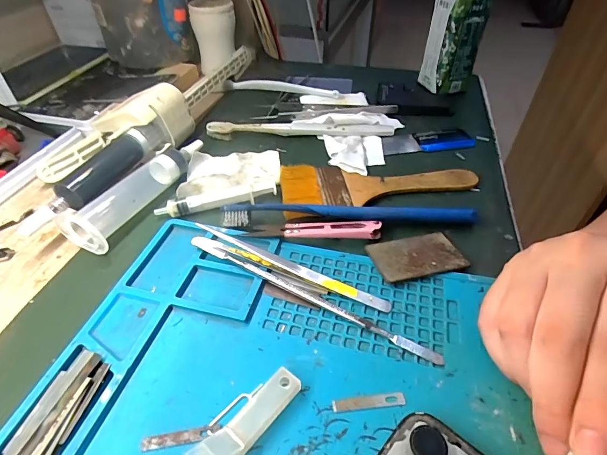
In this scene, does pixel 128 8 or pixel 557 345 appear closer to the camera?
pixel 557 345

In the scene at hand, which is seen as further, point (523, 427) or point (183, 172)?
point (183, 172)

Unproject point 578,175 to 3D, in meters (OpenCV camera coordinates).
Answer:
(0.598, -0.113, 0.806)

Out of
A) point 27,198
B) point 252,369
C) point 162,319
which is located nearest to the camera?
point 252,369

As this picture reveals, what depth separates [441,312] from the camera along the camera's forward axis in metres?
0.22

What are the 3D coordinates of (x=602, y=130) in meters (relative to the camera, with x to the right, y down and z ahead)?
(0.589, -0.192, 0.728)

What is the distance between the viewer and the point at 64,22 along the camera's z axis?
0.52m

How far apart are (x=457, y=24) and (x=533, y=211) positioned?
0.72 m

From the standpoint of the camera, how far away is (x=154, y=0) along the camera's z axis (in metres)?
0.43

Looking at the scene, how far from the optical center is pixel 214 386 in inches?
7.51

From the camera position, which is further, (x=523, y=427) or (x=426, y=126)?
(x=426, y=126)

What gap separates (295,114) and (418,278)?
0.23 meters

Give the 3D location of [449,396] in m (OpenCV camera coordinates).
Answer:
(0.073, 0.084, 0.185)

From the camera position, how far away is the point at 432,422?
0.17m

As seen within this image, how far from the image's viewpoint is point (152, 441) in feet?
0.56

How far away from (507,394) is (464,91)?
0.36 meters

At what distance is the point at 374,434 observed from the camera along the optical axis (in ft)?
0.57

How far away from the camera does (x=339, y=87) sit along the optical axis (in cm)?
48.3

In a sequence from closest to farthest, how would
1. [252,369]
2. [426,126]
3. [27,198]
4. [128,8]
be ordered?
[252,369] < [27,198] < [426,126] < [128,8]

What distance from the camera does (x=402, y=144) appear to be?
14.06 inches

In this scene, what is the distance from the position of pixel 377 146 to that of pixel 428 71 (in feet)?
0.48

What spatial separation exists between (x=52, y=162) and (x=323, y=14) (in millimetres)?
931

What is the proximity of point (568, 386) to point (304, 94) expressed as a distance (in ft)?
1.19
